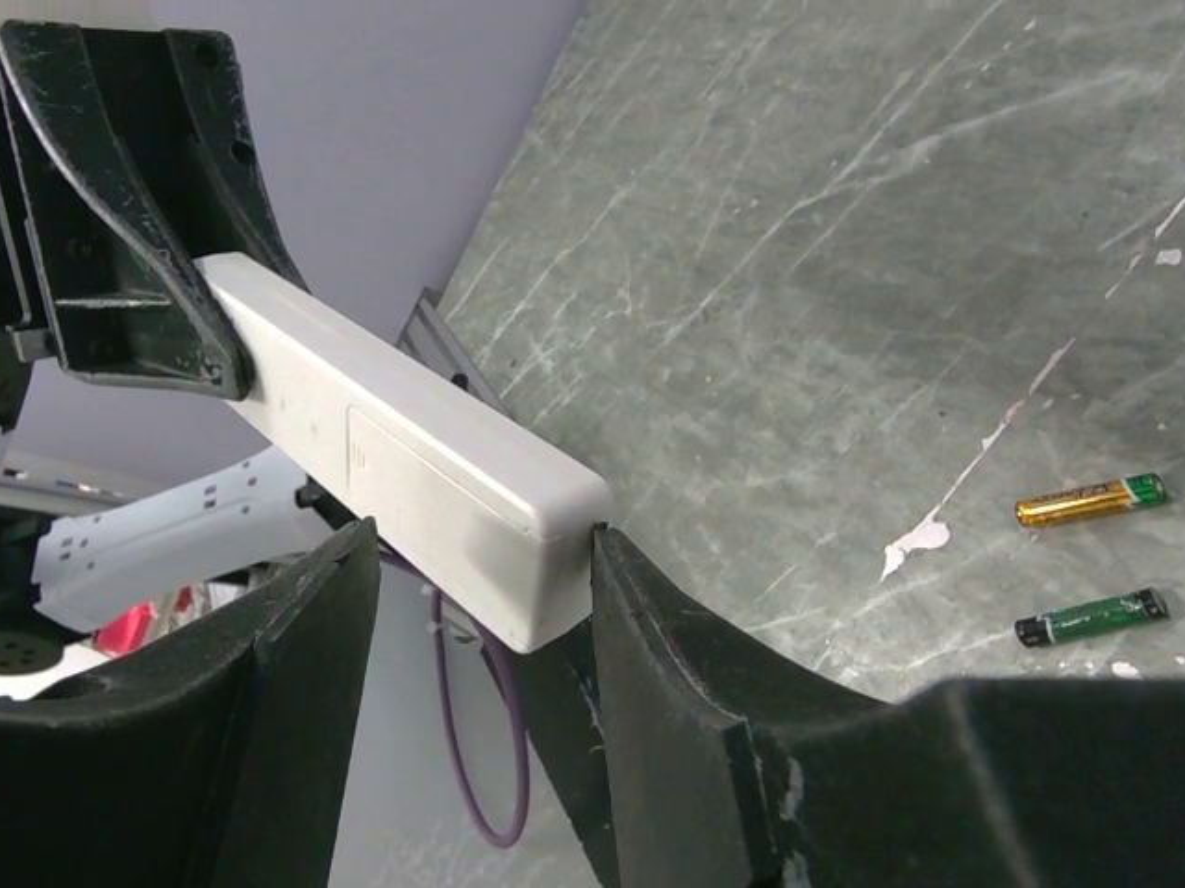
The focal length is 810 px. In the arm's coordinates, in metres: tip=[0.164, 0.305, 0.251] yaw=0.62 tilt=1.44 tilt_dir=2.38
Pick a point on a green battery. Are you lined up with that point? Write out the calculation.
Green battery: at (1111, 615)
Where the gripper would land if lowered vertically: (481, 540)
Error right in the image ≈ 0.018 m
Error up in the image ≈ 0.015 m (measured in the arm's xy plane; from this camera angle, the point appears below the landing spot)
Image right, in the arm's axes = (cos(yaw), sin(yaw)) = (cos(0.62), sin(0.62)) = (0.814, 0.581)
Image up, in the arm's axes = (-sin(yaw), cos(yaw)) = (-0.581, 0.814)
Move = error right × image right + error up × image up = 0.018 × (0.814, 0.581) + 0.015 × (-0.581, 0.814) = (0.006, 0.023) m
Goal = tip + move = (0.164, 0.305) + (0.006, 0.023) = (0.170, 0.328) m
Distance to move = √(0.006² + 0.023²) = 0.024 m
Lined up (within 0.02 m)? 0.024 ≥ 0.02, so no
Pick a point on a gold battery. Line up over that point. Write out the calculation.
Gold battery: at (1137, 491)
Where the gripper would land if lowered vertically: (481, 540)
Error right in the image ≈ 0.037 m
Error up in the image ≈ 0.052 m
Image right, in the arm's axes = (cos(yaw), sin(yaw)) = (cos(0.62), sin(0.62)) = (0.814, 0.581)
Image up, in the arm's axes = (-sin(yaw), cos(yaw)) = (-0.581, 0.814)
Move = error right × image right + error up × image up = 0.037 × (0.814, 0.581) + 0.052 × (-0.581, 0.814) = (0.000, 0.064) m
Goal = tip + move = (0.164, 0.305) + (0.000, 0.064) = (0.164, 0.369) m
Distance to move = √(0.000² + 0.064²) = 0.064 m
Lined up before the move (within 0.02 m)? 0.064 ≥ 0.02, so no
